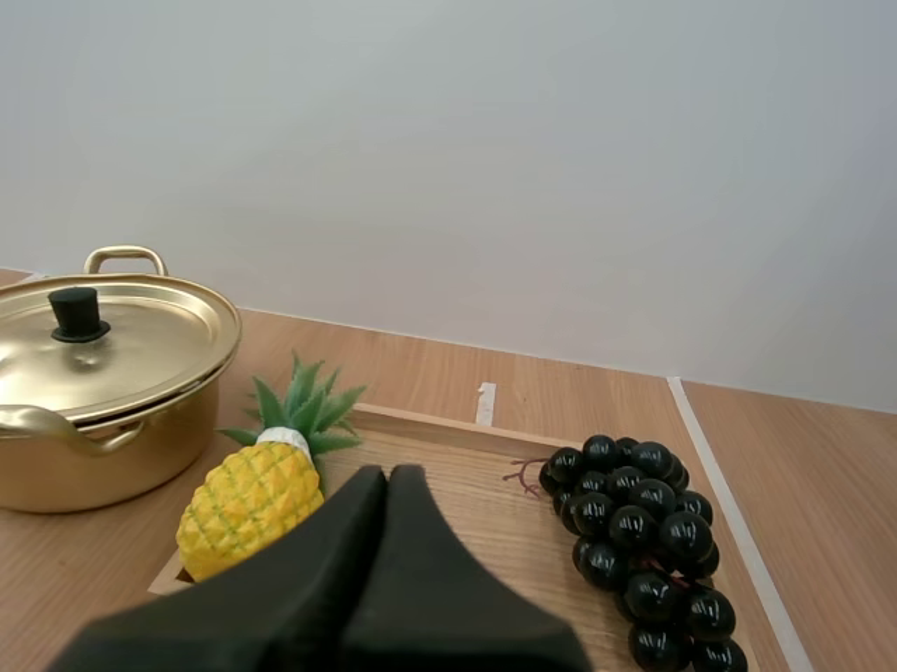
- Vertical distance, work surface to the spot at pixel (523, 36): 253 millimetres.
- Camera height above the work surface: 240 millimetres.
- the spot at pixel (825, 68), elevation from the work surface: 256 millimetres.
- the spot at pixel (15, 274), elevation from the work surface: 0 millimetres.
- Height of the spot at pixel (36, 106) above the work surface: 160 millimetres.
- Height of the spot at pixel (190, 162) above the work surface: 131 millimetres.
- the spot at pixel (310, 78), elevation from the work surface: 208 millimetres.
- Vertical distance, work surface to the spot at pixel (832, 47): 268 millimetres.
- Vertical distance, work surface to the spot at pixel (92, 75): 191 millimetres.
